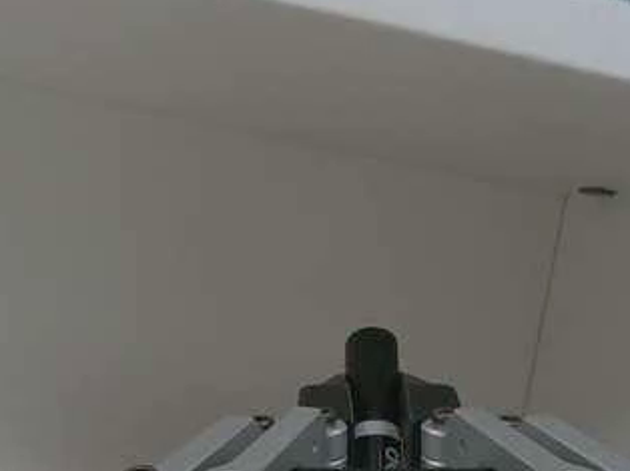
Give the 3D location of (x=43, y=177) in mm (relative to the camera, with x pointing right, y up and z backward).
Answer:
(-133, 29, -388)

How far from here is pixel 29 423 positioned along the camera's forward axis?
392mm

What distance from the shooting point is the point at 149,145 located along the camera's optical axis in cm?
39.0

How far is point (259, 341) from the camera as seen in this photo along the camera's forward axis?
40.1 centimetres

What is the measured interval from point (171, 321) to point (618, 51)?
0.918 ft

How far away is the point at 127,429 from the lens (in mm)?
397

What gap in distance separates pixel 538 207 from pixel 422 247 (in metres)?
0.064

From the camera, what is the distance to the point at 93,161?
0.389m

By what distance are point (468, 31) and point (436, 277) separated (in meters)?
0.248

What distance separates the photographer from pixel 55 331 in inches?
15.45

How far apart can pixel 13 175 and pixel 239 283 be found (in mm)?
123

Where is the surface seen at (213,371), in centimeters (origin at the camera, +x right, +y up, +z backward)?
(-5.1, -6.9, -40.0)

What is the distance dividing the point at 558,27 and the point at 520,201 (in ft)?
0.797

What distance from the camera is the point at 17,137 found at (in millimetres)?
385

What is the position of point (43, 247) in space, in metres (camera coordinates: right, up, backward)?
(-0.133, -0.006, -0.390)

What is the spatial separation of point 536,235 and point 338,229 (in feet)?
0.339

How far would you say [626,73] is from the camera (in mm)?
169

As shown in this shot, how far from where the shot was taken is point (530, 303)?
40.8cm
